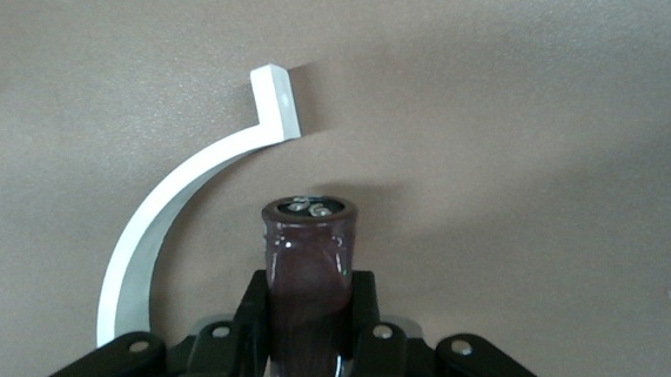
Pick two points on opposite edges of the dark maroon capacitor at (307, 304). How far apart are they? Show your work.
Physical size ≈ 2.4 cm
Endpoints: (270, 304), (348, 304)
Size in pixels = 348 - 270 = 78 px
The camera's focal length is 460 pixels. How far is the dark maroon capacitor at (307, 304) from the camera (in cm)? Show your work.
Distance from the camera = focal length × physical size / size in pixels = 460 × 2.4 / 78 = 14.2 cm
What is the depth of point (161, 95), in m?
0.173
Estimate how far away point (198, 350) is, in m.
0.110
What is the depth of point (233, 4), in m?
0.167
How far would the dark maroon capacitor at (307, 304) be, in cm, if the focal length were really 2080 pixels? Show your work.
Distance from the camera = focal length × physical size / size in pixels = 2080 × 2.4 / 78 = 64.0 cm
